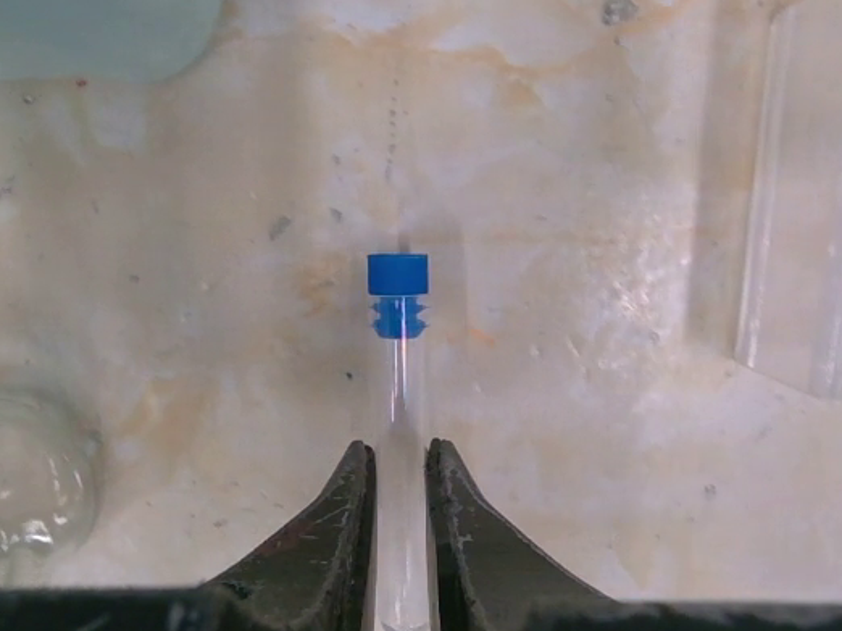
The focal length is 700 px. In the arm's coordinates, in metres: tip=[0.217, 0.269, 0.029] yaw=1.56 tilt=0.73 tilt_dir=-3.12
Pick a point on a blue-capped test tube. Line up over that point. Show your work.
Blue-capped test tube: at (399, 270)
Going straight down, the gripper lands at: (410, 438)
Offset right in the image ≈ -0.002 m
Offset up in the image ≈ 0.039 m
Image right, in the arm's axes = (cos(yaw), sin(yaw)) = (cos(1.56), sin(1.56)) = (0.011, 1.000)
Image up, in the arm's axes = (-sin(yaw), cos(yaw)) = (-1.000, 0.011)
Move = offset right × image right + offset up × image up = -0.002 × (0.011, 1.000) + 0.039 × (-1.000, 0.011) = (-0.039, -0.002) m
New position = tip + move = (0.217, 0.269) + (-0.039, -0.002) = (0.178, 0.267) m
Length of the move = √((-0.039)² + (-0.002)²) = 0.039 m
Lined up before moving (within 0.02 m)? 0.039 ≥ 0.02, so no
